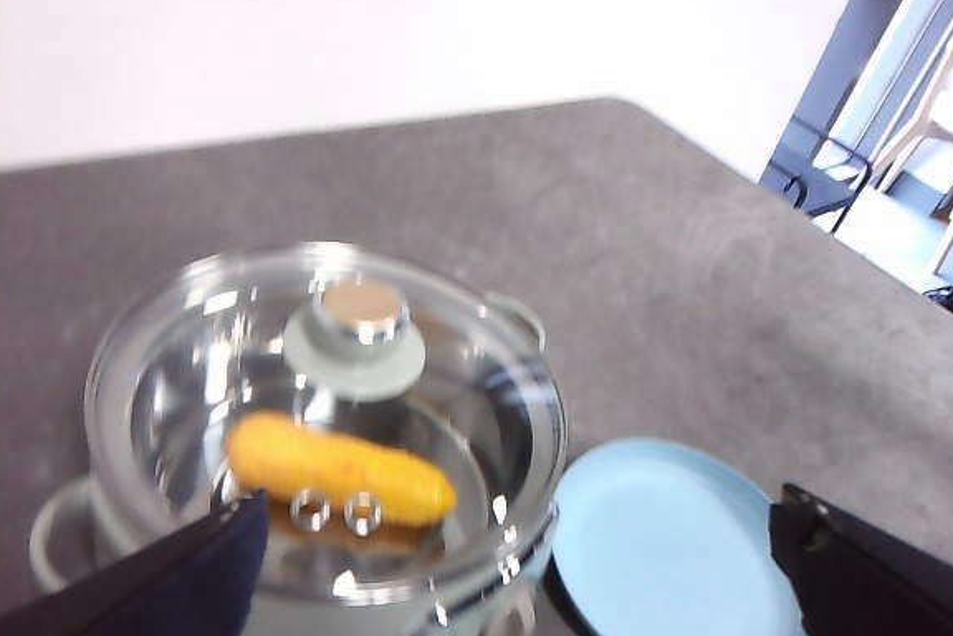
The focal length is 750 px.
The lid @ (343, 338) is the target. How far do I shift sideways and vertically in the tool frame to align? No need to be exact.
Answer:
0.09 meters left and 0.04 meters down.
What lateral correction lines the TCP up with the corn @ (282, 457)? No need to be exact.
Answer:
0.13 meters left.
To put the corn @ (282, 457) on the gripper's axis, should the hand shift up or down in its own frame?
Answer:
Down.
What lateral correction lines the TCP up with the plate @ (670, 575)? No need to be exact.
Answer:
0.10 meters right.
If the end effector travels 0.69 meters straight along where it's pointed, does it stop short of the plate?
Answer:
No.
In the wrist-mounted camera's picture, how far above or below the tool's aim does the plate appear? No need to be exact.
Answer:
0.25 meters down.
